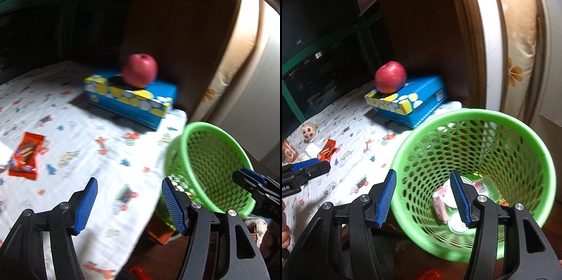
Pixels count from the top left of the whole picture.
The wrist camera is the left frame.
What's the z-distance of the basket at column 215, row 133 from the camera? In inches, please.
14.0 in
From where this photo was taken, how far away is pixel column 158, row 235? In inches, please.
15.9 in
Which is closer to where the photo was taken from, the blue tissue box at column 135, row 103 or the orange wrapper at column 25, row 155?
the orange wrapper
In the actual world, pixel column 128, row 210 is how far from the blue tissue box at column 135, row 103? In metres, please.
0.225 m
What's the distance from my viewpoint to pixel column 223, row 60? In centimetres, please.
46.5 cm
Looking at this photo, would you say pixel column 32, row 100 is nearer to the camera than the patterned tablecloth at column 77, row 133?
no
